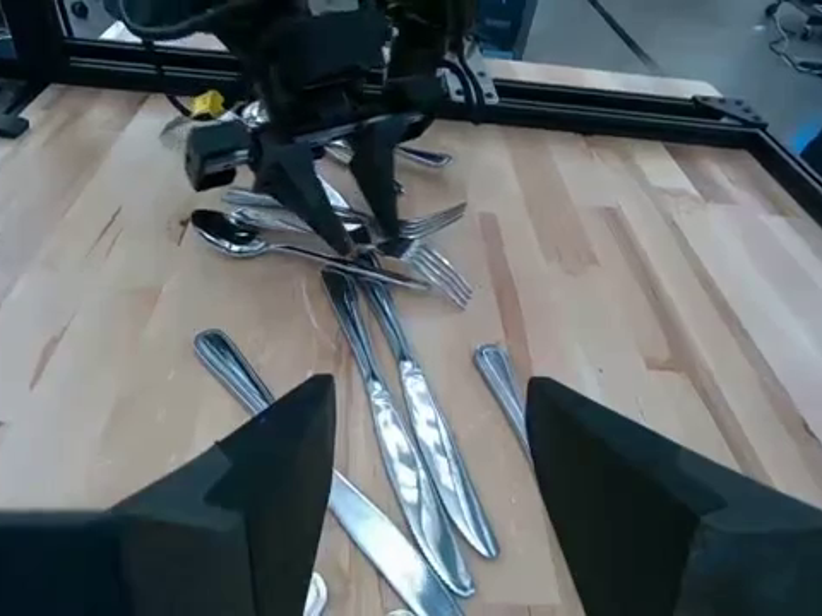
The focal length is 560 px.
Operator: If the image were rotated a full 360 degrees, which side would the spoon seen at column 238, row 242 be on, left or right?
Robot: Left
Operator: If y counts upward from the bottom of the image, does max(y of the spoon seen at column 238, row 242, y of the utensil handle seen at column 494, row 360) equal the y of the spoon seen at column 238, row 242?
Robot: Yes
Operator: If the wrist turned the camera away from the spoon seen at column 238, row 242, would it be turning right or left?
Robot: Right
Operator: Gripper's trailing side when heading for the utensil handle seen at column 494, row 360, camera view: right or left?
Robot: Left
Operator: Consider two claims. First: the spoon seen at column 238, row 242 is farther from the lens than the knife seen at column 375, row 536. Second: the knife seen at column 375, row 536 is farther from the lens than the spoon seen at column 238, row 242. Which one is wrong, the first claim or the second claim?
Robot: The second claim
